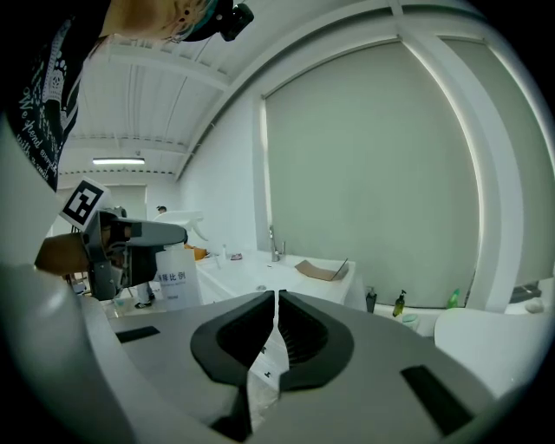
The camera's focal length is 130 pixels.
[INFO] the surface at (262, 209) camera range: 1.2 metres
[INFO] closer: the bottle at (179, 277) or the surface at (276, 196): the bottle at (179, 277)
